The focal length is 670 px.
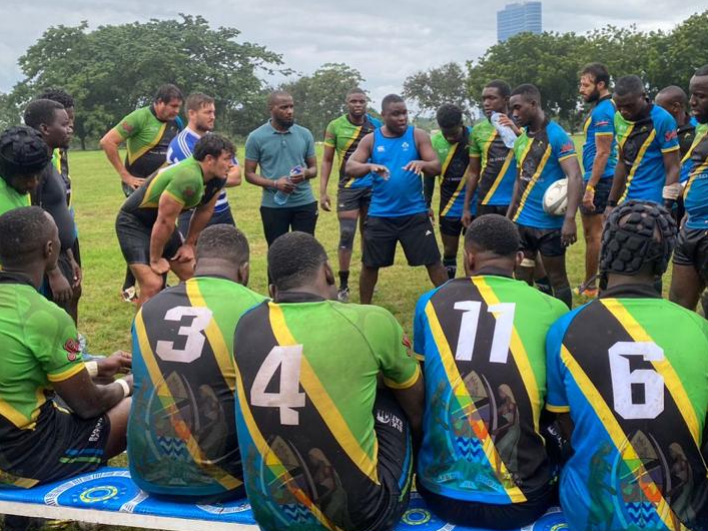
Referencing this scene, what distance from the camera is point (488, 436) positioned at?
8.40 feet

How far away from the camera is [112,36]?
58.4 metres

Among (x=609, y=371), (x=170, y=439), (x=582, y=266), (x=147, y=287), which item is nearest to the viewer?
(x=609, y=371)

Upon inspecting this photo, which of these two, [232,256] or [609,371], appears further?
[232,256]

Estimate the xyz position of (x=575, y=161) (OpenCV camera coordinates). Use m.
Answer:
(1.99, -0.93, 5.81)

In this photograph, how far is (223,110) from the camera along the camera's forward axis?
56769mm

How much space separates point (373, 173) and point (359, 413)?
448 cm

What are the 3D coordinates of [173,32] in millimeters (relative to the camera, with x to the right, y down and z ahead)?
(-15793, -20568, 59781)

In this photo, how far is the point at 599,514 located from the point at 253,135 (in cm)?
612

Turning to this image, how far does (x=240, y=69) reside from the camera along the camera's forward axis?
5959 centimetres

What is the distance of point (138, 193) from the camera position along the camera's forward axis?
19.1 feet

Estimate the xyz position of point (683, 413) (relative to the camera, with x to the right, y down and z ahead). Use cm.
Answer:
(115, 52, 226)

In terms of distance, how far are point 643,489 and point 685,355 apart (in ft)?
1.62

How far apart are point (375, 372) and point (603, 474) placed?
90 cm

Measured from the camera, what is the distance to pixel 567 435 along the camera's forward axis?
263 cm

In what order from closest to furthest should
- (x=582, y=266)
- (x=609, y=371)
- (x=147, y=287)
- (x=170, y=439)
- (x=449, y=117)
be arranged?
(x=609, y=371) → (x=170, y=439) → (x=147, y=287) → (x=449, y=117) → (x=582, y=266)

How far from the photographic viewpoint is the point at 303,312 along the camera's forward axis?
8.23 feet

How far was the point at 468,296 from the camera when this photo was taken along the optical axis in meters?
2.71

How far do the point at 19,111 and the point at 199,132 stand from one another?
186 ft

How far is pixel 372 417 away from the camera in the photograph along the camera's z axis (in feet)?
8.43

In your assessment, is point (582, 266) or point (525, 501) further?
point (582, 266)

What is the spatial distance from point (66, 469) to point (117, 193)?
56.9ft
